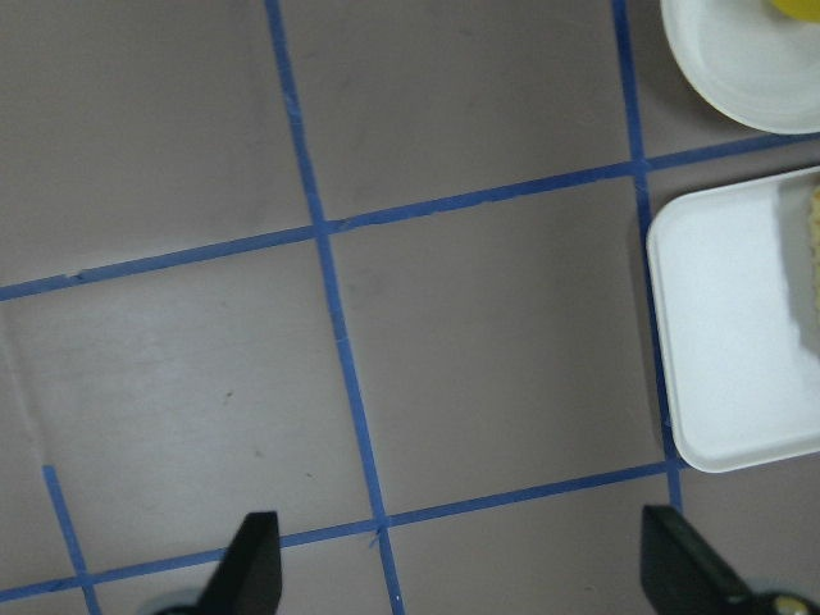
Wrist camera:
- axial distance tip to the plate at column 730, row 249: 298 mm
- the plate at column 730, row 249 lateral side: Right
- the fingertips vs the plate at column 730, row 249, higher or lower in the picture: Lower
